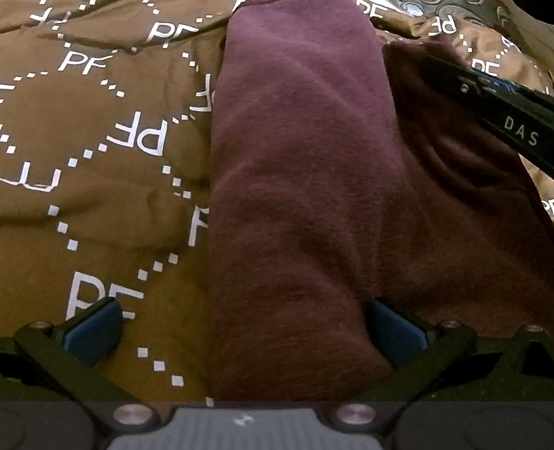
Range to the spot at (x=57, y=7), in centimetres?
About 21.5 centimetres.
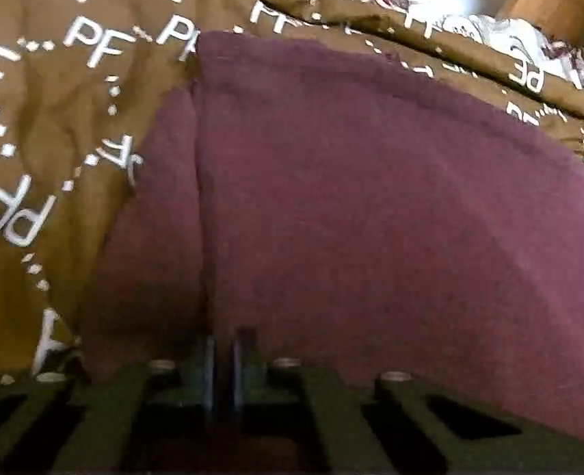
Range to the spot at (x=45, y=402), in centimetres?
About 8.0 centimetres.
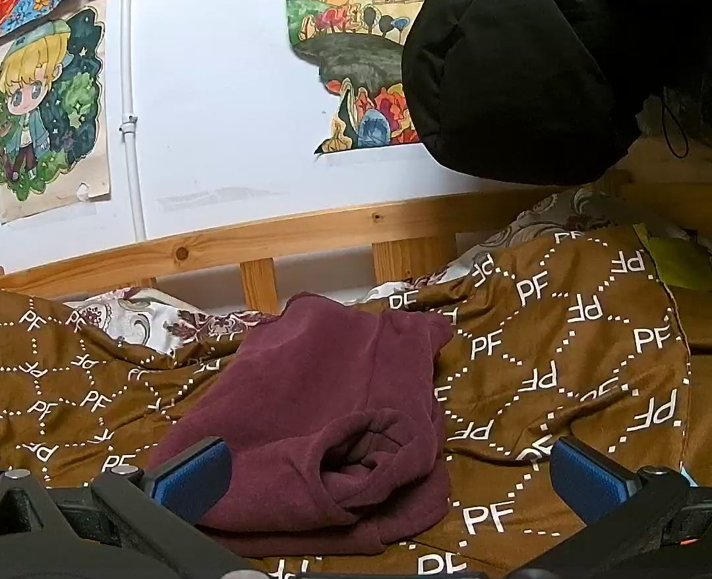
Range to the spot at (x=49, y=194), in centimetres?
About 74.7 centimetres.
